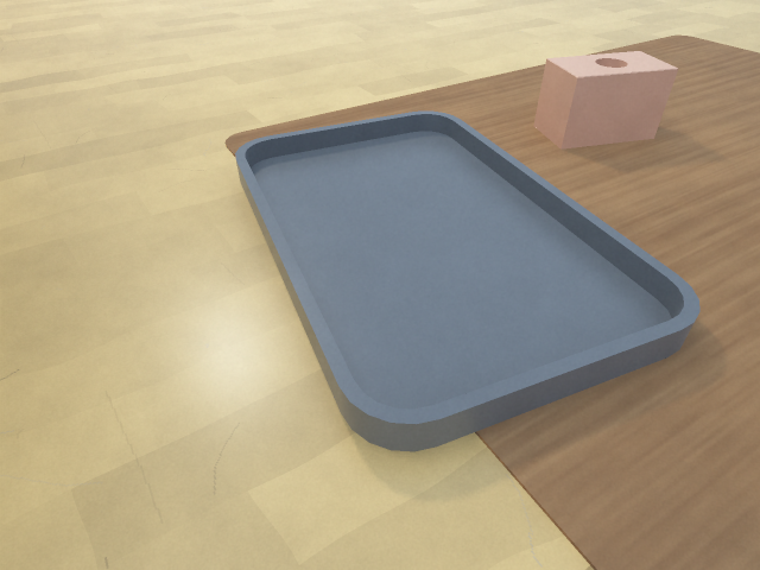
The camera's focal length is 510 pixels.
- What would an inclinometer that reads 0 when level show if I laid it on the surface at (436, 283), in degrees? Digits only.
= 0
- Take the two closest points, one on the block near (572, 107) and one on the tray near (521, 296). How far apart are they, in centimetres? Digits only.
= 5.6
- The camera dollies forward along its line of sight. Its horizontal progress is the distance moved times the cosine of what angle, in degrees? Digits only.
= 40
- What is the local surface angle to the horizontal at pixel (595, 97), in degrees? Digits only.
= 90
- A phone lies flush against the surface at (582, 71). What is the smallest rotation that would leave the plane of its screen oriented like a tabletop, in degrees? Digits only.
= 2
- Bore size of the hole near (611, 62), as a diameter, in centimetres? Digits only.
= 2.0
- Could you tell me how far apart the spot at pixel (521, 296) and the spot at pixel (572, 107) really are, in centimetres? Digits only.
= 16.8
